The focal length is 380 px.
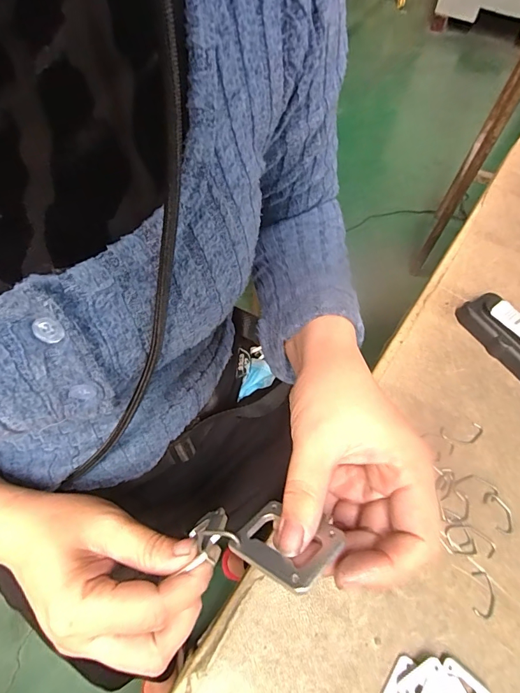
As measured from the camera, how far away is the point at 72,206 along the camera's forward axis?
0.489 ft

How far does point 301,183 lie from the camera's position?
27.4 centimetres

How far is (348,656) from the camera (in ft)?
0.88

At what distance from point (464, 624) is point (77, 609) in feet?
0.87

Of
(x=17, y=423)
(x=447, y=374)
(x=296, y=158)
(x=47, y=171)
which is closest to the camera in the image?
(x=47, y=171)

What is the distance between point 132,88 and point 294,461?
169 mm

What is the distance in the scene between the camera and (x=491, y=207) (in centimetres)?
51.0

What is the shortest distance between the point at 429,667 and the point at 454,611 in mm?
43

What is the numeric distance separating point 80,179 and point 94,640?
20.9 cm

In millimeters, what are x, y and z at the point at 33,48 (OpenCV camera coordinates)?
(-71, -93, 120)

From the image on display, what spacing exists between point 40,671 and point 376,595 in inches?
37.44

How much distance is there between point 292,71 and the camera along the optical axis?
182mm

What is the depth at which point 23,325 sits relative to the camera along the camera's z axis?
5.72 inches

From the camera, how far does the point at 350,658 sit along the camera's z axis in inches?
10.47

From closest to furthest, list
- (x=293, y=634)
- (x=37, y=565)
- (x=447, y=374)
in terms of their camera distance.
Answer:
1. (x=37, y=565)
2. (x=293, y=634)
3. (x=447, y=374)

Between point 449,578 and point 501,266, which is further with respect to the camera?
point 501,266

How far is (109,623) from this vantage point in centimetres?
17.5

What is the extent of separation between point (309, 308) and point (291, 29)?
0.14 metres

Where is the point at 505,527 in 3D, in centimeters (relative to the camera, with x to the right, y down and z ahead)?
(19.9, 14.7, 31.1)

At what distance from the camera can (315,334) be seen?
0.763 ft

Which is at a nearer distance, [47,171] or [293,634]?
[47,171]

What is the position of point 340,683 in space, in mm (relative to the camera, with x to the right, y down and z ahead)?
(54, 227, 259)

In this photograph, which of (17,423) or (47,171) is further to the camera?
(17,423)
